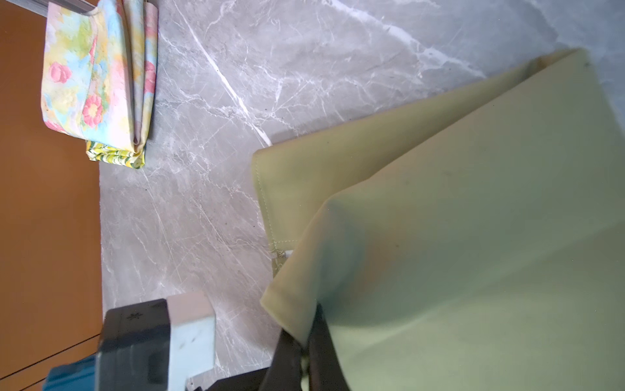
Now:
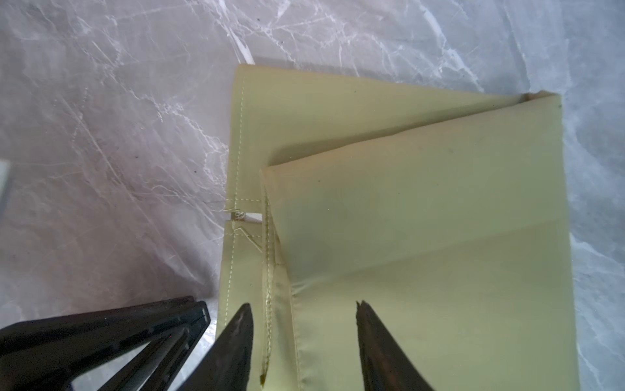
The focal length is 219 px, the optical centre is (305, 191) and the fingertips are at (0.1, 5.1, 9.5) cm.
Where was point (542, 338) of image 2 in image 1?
out of view
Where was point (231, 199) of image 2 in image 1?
[271, 243]
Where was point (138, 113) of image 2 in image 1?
[222, 196]
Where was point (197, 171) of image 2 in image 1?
[254, 226]
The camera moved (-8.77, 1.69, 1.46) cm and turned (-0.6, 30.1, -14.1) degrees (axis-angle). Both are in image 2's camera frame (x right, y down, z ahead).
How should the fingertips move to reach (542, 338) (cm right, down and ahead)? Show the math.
In image 1: out of view, so can't triangulate
Estimated depth ≈ 13.2 cm
Right of the camera ≈ 14.3 cm
Down from the camera ≈ 8.3 cm
Offset = (right, down, depth) − fingertips = (14.3, 8.3, 13.2) − (0.1, 5.1, 9.5) = (14.2, 3.2, 3.7) cm
Between the fingers? no
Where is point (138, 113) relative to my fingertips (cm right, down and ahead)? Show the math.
In image 1: (222, 196)
Lens distortion: small
With the camera's turn undone = (222, 196) rotated by (0.6, -30.1, 14.1) degrees = (40, 146)
Disparity in x = 40 − 138 = -98 px
Pixels from centre = 40 − 305 = -265 px
Depth = (focal length × move right − pixels from centre × move ahead) ÷ disparity = (219 × (-8.77) − (-265) × 1.46) ÷ (-98) = (-1920.63 − (-386.9)) ÷ (-98) = -1533.73 ÷ (-98) = 15.7 cm
Right of the camera ≈ -12.0 cm
Down from the camera ≈ -5.2 cm
Offset = (right, down, depth) − fingertips = (-12.0, -5.2, 15.7) − (0.1, 5.1, 9.5) = (-12.1, -10.3, 6.2) cm
Between the fingers? no
